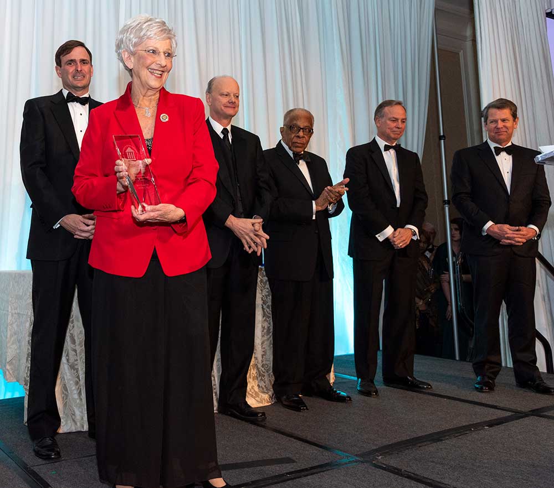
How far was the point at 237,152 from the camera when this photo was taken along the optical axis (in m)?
3.29

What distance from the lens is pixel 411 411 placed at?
3346 millimetres

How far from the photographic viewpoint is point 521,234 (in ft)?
12.4

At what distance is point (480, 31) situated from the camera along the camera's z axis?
18.0 ft

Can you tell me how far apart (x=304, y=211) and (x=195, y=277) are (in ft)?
5.14

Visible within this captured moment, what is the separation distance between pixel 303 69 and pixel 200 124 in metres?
3.50

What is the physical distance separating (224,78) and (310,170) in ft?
2.68

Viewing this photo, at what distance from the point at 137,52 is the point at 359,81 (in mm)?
4122

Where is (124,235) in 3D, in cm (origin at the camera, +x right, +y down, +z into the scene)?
(-50, -3, 202)

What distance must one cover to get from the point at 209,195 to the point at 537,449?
69.5 inches

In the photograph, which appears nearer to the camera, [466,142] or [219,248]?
[219,248]

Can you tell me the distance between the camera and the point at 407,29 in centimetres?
613

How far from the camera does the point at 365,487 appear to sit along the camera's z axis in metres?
2.22

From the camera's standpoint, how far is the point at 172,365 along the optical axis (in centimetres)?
204

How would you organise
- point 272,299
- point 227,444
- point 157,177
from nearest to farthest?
point 157,177 < point 227,444 < point 272,299

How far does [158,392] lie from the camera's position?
79.0 inches

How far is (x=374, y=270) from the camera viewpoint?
3836 millimetres

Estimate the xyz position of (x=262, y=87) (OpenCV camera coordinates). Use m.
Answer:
(-0.12, -1.32, 5.21)

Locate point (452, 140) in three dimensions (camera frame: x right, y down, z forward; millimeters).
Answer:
(1961, -1162, 6922)

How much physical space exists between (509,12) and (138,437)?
5.27 m

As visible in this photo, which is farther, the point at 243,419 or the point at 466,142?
the point at 466,142

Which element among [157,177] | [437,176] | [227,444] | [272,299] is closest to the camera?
[157,177]

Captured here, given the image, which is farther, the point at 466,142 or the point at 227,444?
the point at 466,142
